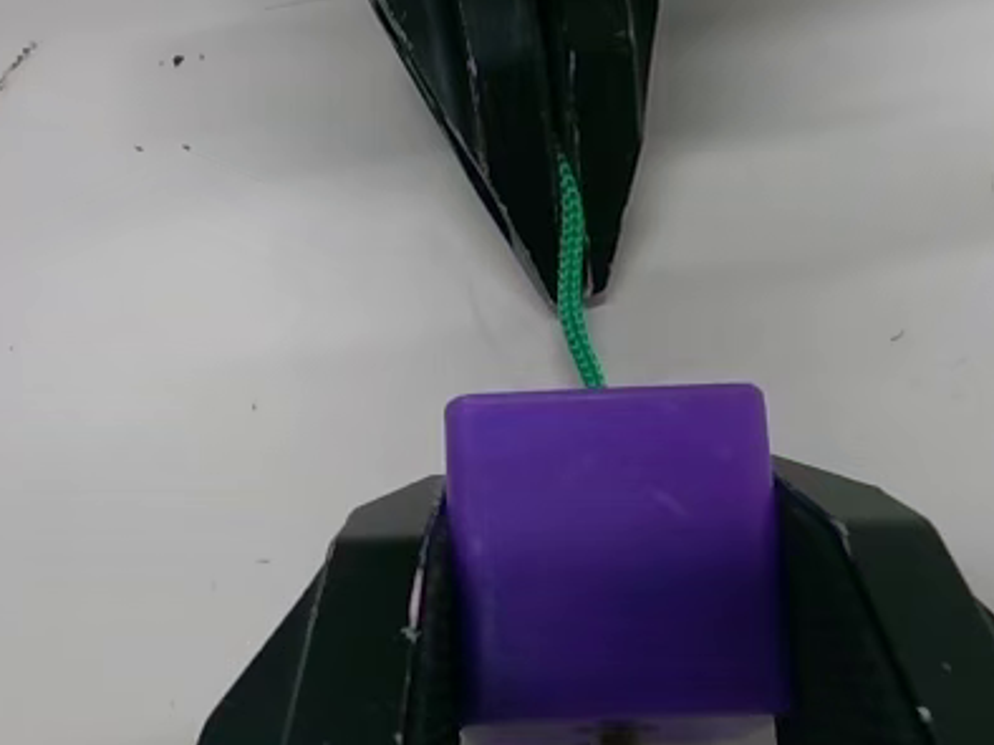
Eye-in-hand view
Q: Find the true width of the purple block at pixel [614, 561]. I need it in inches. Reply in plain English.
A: A gripper closing on the purple block at pixel [614, 561] needs an opening of about 1.0 in.
